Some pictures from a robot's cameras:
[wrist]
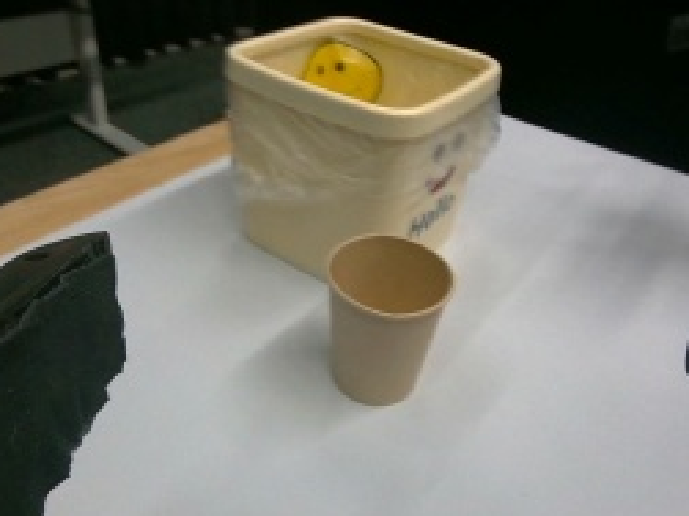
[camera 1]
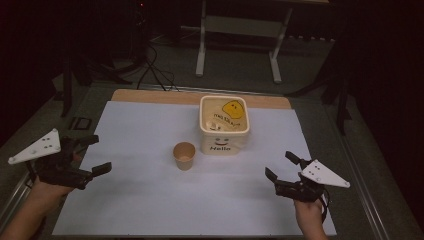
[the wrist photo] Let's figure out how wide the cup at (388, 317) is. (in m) Side to side, the width of the cup at (388, 317) is about 0.056 metres.
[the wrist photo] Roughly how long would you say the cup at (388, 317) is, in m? At its longest, the cup at (388, 317) measures roughly 0.100 metres.
